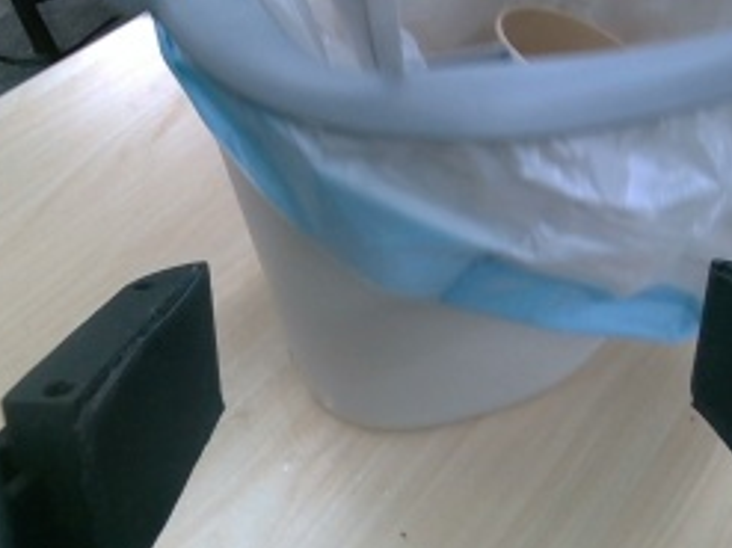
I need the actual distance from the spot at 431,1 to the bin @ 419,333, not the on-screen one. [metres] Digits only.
0.172
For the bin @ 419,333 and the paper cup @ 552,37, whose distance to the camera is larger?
paper cup
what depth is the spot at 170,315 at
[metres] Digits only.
0.083
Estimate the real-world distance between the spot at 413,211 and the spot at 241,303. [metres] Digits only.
0.256
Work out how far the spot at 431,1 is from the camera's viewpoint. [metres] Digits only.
0.320
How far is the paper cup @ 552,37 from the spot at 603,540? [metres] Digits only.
0.253
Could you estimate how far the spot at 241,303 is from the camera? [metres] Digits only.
0.388
